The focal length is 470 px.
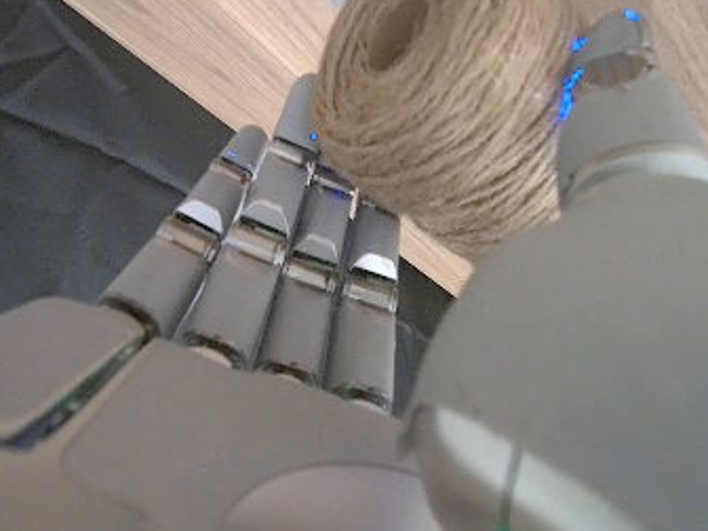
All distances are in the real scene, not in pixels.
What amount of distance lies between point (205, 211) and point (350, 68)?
0.05m

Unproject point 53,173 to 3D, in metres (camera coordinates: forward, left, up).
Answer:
(0.404, 0.274, 0.077)

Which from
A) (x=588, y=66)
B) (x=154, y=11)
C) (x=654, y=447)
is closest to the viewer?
(x=654, y=447)

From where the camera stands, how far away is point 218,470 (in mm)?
60

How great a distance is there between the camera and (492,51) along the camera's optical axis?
0.332ft

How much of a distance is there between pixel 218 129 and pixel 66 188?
0.510 feet

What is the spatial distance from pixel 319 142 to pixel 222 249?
0.04 m

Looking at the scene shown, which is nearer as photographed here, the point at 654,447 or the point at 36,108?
the point at 654,447

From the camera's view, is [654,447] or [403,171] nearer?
[654,447]

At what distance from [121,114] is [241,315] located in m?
0.41

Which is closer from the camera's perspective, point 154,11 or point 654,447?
point 654,447

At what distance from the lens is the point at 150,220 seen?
448mm

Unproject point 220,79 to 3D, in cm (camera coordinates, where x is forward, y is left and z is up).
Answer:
(40.1, 11.9, 15.1)

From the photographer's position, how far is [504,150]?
0.358 ft

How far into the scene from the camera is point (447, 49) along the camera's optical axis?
10.2 cm

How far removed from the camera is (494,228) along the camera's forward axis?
12.5cm

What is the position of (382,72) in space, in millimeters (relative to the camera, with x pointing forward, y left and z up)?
(117, -6, 44)

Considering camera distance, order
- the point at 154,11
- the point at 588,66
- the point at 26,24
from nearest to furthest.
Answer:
the point at 588,66 → the point at 154,11 → the point at 26,24

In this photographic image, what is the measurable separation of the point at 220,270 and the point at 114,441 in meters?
0.05

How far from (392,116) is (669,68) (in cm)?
17.3

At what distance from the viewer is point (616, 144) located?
8.3 cm

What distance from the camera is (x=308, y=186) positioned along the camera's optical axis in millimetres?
136

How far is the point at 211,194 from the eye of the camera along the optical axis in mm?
121
